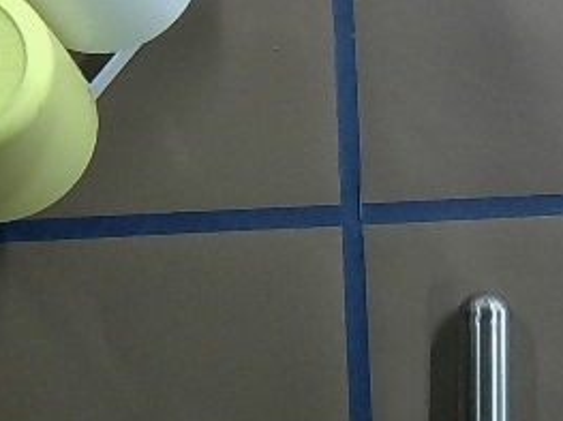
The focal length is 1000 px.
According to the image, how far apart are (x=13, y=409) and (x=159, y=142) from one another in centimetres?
13.2

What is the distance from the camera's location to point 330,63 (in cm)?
46.1

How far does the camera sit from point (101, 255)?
0.463 meters

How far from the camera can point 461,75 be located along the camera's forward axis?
0.454 meters

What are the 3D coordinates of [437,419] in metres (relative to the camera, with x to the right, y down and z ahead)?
(0.069, 0.093, 0.440)

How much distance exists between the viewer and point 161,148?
1.525 ft

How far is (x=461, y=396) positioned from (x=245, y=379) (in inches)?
3.77

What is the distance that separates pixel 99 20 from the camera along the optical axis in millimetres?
360

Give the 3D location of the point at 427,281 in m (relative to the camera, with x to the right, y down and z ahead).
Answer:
(0.065, 0.032, 0.447)

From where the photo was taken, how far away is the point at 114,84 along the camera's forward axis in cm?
47.0

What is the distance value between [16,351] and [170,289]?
0.233 ft

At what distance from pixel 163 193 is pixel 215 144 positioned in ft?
0.104

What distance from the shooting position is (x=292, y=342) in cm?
45.1

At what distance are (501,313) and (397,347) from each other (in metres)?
0.050

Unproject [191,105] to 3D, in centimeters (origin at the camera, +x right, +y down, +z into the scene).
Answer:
(-4.0, -4.8, 46.5)

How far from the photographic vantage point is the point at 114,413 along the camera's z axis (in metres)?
0.456

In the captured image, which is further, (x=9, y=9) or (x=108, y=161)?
(x=108, y=161)

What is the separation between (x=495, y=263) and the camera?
0.444m

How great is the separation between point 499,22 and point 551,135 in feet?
0.193
